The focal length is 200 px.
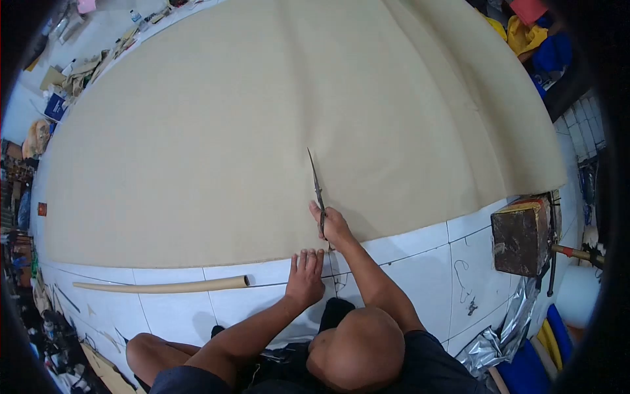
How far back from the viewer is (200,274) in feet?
1.819

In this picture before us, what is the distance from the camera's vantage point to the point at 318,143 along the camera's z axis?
0.566 metres

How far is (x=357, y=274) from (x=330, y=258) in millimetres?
154

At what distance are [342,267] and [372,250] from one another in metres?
0.096

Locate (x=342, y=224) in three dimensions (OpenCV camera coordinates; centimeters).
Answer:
(8.8, 5.9, 44.8)

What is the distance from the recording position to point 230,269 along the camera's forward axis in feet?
1.841

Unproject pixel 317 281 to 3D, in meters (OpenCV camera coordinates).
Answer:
(0.034, 0.203, 0.466)

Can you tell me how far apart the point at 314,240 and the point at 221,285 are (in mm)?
314

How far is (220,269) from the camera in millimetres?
566

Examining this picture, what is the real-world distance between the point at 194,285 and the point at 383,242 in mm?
614

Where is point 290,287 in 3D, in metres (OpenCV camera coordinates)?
(-0.031, 0.209, 0.447)

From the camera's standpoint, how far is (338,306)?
1.720 ft

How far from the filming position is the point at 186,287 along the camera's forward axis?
0.561 m

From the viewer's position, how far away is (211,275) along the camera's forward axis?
0.562m

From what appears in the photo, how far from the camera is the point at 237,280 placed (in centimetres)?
52.0

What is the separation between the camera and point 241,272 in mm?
554

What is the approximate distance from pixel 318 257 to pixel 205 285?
37.7 centimetres
